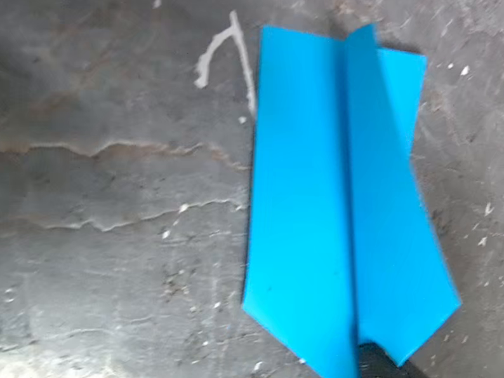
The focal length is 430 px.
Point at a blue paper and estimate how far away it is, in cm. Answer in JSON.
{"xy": [311, 282], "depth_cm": 19.5}
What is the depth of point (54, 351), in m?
0.126
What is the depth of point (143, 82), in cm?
12.5
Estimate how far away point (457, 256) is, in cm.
29.6
